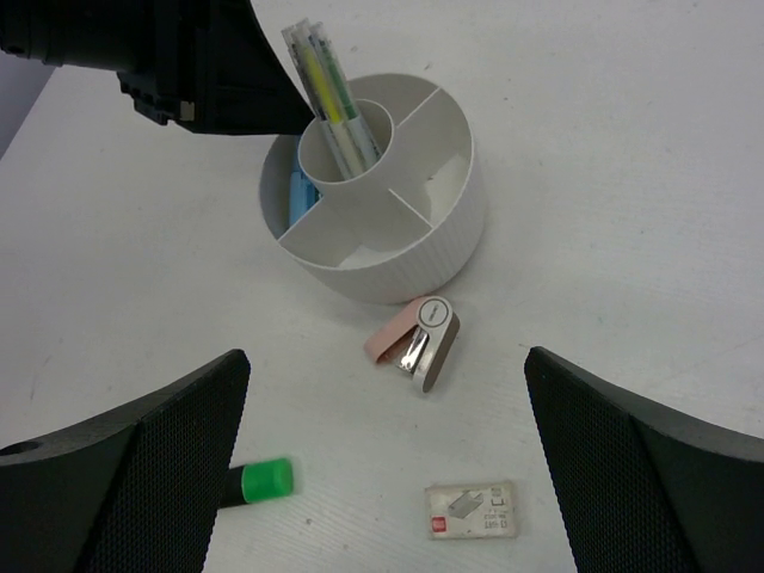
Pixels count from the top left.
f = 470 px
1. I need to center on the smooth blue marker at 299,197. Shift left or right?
left
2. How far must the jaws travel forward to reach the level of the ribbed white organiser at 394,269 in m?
0.115 m
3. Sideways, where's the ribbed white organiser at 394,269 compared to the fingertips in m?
0.003 m right
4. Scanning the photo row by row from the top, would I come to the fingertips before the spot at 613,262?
no
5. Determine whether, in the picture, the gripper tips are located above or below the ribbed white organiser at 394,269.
below
